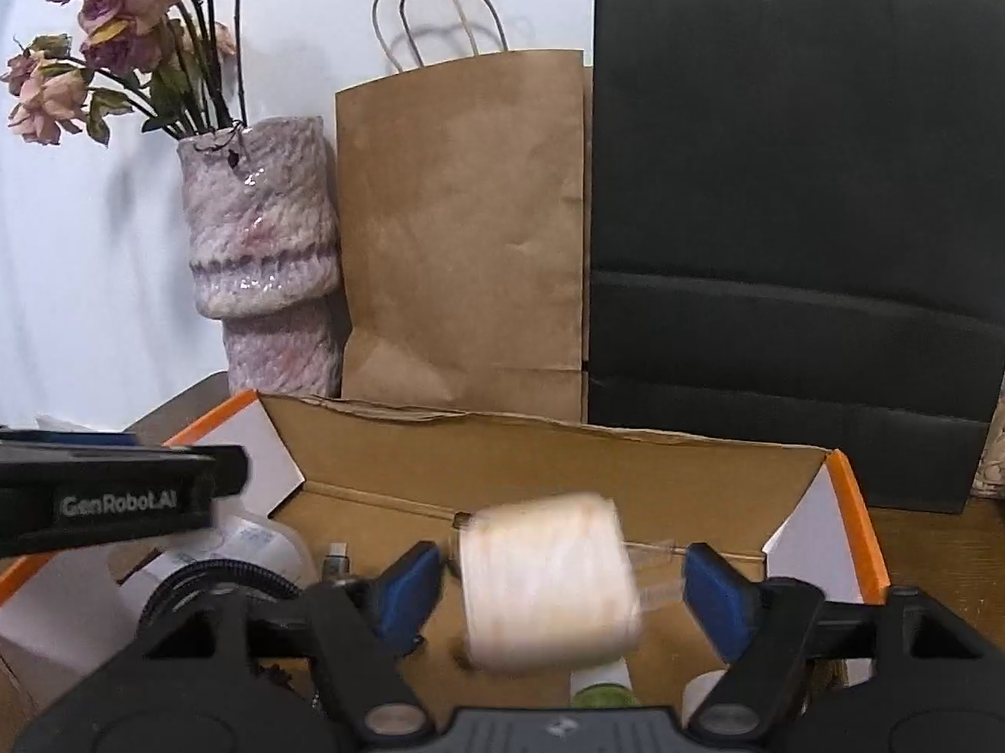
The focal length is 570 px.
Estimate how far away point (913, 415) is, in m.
0.291
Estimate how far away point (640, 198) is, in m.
0.288
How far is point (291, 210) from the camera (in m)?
0.370
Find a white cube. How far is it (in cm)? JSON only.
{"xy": [548, 582], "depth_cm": 12.2}
